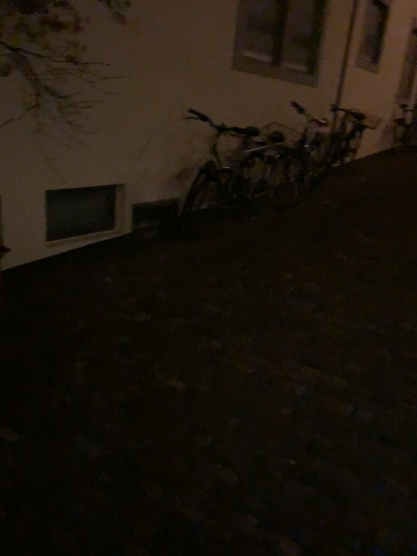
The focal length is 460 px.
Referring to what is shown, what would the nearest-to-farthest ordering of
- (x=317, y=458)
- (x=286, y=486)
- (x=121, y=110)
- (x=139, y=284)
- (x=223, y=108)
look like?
(x=286, y=486)
(x=317, y=458)
(x=139, y=284)
(x=121, y=110)
(x=223, y=108)

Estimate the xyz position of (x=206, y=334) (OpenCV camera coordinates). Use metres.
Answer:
(-0.01, 0.37, 2.74)

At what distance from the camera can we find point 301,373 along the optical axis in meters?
2.38

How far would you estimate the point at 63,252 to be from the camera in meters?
3.64

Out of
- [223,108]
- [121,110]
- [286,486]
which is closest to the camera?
[286,486]

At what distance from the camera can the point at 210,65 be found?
4.37 metres

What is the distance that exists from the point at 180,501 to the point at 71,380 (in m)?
0.93

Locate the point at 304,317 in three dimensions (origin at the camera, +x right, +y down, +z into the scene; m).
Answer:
(0.62, 0.29, 2.95)

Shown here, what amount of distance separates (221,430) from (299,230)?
305cm

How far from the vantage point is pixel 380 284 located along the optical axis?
346 cm

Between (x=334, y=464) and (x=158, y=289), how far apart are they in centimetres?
183

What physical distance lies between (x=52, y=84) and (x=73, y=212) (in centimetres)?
106

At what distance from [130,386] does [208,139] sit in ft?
9.92

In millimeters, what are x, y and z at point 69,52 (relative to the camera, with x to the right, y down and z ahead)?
(-863, -1373, 2879)

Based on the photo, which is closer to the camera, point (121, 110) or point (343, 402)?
point (343, 402)

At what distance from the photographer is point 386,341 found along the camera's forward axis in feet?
8.91

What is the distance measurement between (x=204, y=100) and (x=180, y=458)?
137 inches

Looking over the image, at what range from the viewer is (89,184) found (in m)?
3.59

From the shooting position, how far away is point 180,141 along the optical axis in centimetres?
431

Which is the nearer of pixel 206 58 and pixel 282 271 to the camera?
pixel 282 271

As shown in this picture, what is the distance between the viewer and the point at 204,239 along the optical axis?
171 inches

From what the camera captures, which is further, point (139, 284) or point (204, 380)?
point (139, 284)

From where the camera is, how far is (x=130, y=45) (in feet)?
11.3
